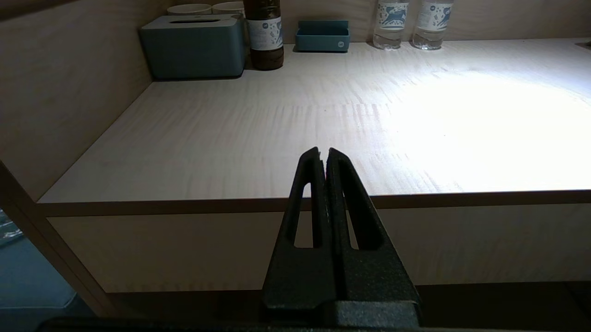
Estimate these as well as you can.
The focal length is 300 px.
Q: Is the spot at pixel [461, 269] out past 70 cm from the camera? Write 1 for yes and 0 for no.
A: 0
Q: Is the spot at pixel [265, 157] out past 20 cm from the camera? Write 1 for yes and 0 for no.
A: 1
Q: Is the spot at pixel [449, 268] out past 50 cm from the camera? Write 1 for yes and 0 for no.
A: 0
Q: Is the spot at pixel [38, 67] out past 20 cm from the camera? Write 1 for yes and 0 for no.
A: 1
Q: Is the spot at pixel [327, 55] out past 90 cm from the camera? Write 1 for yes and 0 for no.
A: 0
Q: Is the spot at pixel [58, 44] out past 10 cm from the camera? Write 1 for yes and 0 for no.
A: 1
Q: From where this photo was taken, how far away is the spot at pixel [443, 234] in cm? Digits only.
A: 31.3
